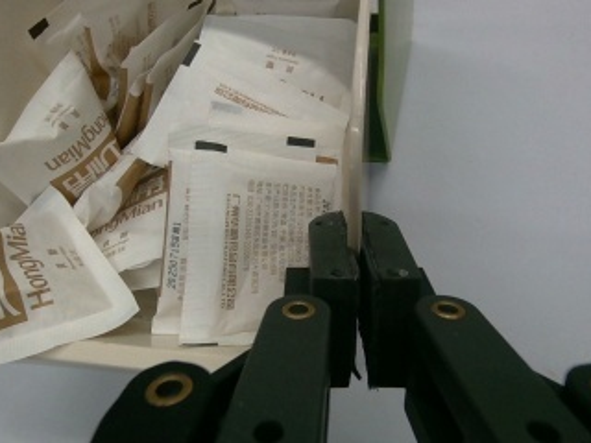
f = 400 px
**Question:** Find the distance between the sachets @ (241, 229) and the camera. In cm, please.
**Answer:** 12.9 cm

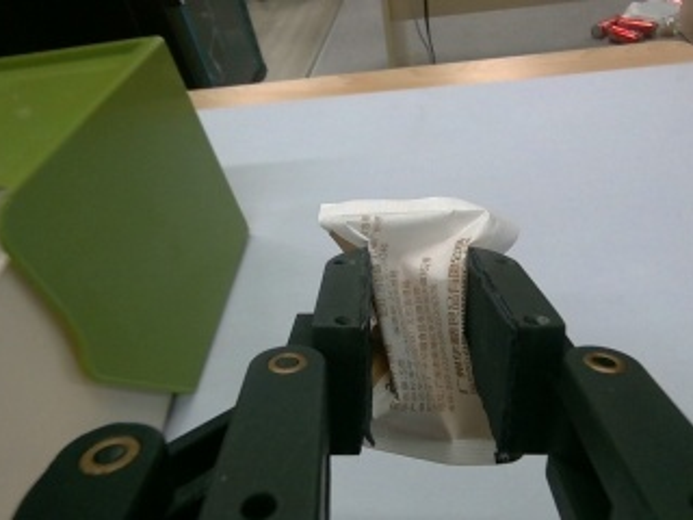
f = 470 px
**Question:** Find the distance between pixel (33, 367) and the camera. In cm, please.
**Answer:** 15.3 cm

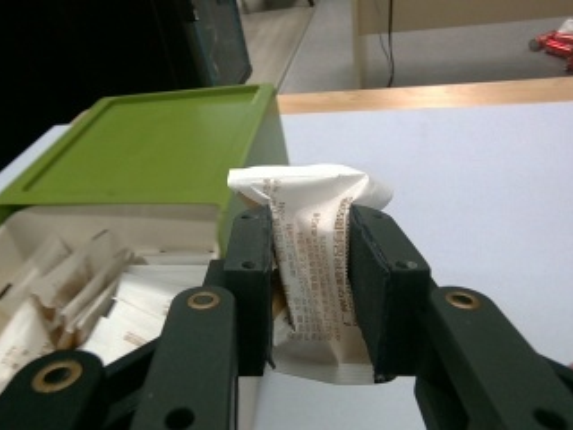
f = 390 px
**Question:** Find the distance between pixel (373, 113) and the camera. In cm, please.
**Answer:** 44.9 cm

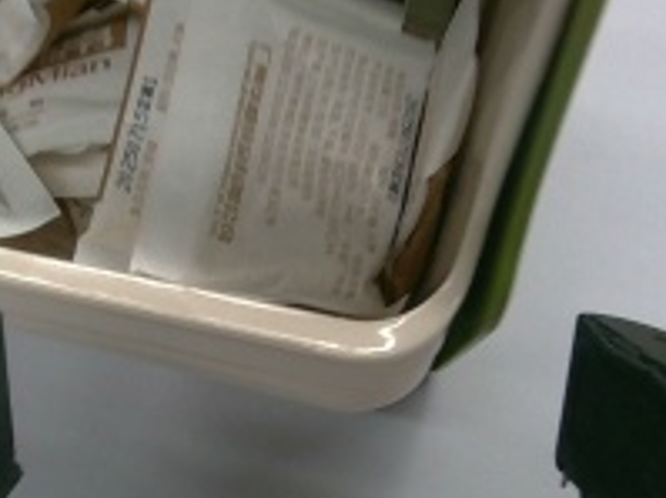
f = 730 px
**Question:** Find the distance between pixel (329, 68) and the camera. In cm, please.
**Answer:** 13.5 cm

